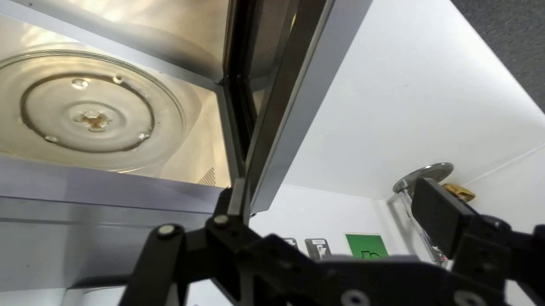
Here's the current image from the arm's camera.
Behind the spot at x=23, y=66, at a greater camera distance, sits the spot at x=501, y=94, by 37.6 cm.
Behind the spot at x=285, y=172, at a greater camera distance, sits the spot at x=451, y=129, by 54.5 cm.
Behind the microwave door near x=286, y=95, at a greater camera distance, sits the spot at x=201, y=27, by 20.9 cm.
